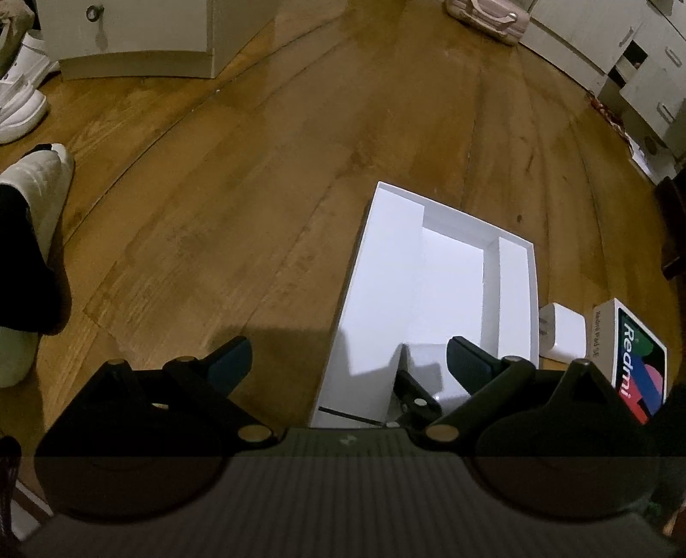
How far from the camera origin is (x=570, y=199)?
15.64 inches

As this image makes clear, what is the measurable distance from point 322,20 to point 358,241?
0.560 metres

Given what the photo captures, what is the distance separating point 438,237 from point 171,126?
32.0 cm

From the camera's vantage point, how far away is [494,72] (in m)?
0.561

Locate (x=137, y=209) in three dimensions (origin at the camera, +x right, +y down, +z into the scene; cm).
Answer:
(-19.7, -6.4, 24.1)

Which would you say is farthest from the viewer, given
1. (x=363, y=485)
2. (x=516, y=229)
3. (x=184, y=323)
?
(x=516, y=229)

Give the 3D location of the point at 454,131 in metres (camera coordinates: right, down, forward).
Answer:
(0.141, -0.202, 0.390)

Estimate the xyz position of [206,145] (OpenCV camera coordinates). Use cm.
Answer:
(-15.3, -14.1, 29.1)

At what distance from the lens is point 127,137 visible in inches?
10.80

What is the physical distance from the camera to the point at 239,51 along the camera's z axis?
387mm

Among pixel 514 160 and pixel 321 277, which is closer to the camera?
pixel 321 277

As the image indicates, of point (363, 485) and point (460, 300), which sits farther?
point (460, 300)

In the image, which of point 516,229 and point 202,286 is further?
point 516,229

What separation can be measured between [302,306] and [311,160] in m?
0.157

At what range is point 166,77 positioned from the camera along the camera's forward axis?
0.332 m

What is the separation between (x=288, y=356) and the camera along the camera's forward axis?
22.1cm

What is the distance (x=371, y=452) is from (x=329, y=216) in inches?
9.57

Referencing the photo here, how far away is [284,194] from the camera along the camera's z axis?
28.1cm

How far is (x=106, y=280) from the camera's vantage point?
0.207 m

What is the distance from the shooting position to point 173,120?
0.296 m

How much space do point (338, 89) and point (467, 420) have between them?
16.98 inches

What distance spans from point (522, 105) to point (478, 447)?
0.680m

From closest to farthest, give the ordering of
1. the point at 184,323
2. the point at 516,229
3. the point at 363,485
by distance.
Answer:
the point at 363,485, the point at 184,323, the point at 516,229
